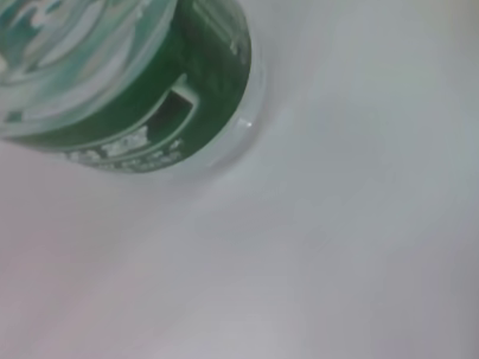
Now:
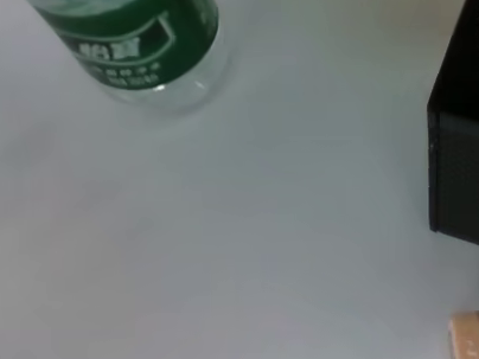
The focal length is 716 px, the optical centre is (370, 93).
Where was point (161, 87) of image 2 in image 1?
[187, 159]
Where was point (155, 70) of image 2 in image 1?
[176, 147]
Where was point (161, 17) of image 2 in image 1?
[177, 85]
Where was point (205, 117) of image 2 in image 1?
[253, 168]
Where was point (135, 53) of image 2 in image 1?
[143, 143]
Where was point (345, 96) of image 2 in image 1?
[451, 103]
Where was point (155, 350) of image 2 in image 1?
out of view
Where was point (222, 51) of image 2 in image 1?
[259, 71]
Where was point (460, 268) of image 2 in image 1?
out of view
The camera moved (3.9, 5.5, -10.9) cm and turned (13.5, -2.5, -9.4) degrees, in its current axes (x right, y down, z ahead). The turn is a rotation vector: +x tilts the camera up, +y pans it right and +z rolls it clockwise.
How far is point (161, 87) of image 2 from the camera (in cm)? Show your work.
Same point in image 1: (187, 159)
Lens distortion: small
Corrected for the turn = (187, 159) rotated by (-13.5, 2.5, 9.4) degrees = (190, 304)
Shift in y = 304 - 87 = 217 px
Pixels from centre = 304 - 93 = 211 px
Depth = (focal length × move down - pixels from centre × move ahead) / shift = (716 × 5.5 - 211 × (-10.9)) / 217 = (3938 - (-2299.9)) / 217 = 6237.9 / 217 = 28.7 cm
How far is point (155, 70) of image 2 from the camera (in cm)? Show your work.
Same point in image 1: (176, 147)
Lens distortion: small
Corrected for the turn = (176, 147) rotated by (-13.5, 2.5, 9.4) degrees = (181, 289)
Shift in y = 289 - 70 = 219 px
Pixels from centre = 289 - 93 = 196 px
Depth = (focal length × move down - pixels from centre × move ahead) / shift = (716 × 5.5 - 196 × (-10.9)) / 219 = (3938 - (-2136.4)) / 219 = 6074.4 / 219 = 27.7 cm
